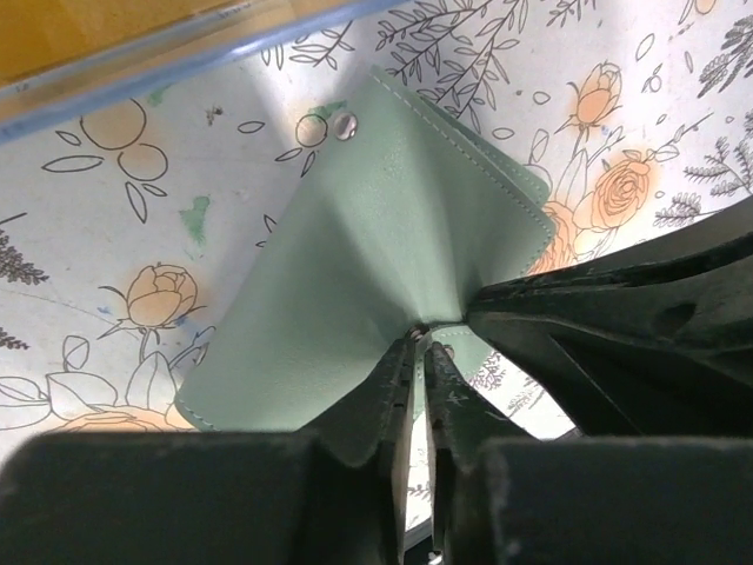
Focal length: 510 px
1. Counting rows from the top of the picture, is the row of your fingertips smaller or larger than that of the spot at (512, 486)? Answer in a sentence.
The row number is smaller for the fingertips.
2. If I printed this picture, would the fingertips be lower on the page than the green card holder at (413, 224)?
Yes.
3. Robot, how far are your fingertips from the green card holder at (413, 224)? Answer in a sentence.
The separation between the fingertips and the green card holder measures 0.038 meters.
